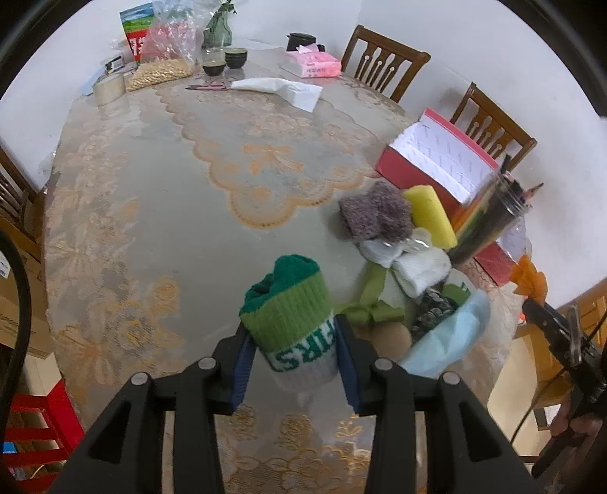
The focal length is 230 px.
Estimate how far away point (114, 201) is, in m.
0.218
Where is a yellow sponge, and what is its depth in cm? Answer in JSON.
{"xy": [428, 215], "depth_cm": 19.6}
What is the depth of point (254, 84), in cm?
35.9
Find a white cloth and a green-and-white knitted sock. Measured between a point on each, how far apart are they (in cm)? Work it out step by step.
White cloth: at (420, 269), depth ~ 21.4 cm
Green-and-white knitted sock: at (285, 312), depth ~ 9.4 cm
Gap across the image ~ 13.5 cm
Depth gap = 21.4 - 9.4 = 12.0 cm
Straight-line distance = sqrt(gap across the image**2 + depth gap**2) = sqrt(13.5**2 + 12.0**2) = 18.1 cm
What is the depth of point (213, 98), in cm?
35.2
